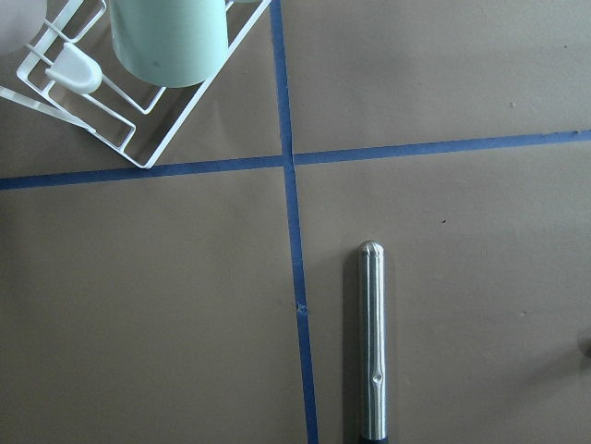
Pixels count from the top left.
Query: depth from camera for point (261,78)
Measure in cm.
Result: 37.3 cm
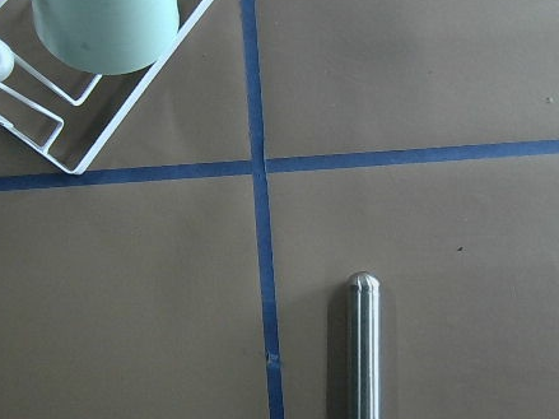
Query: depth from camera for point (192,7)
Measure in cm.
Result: 40.6 cm
